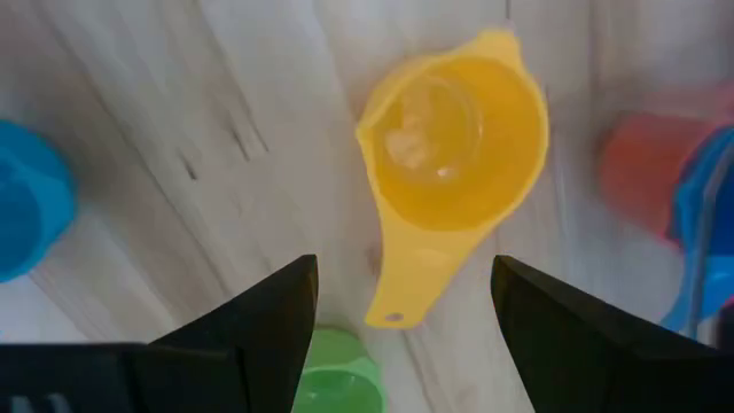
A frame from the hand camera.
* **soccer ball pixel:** can't see any soccer ball
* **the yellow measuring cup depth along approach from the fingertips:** 86mm
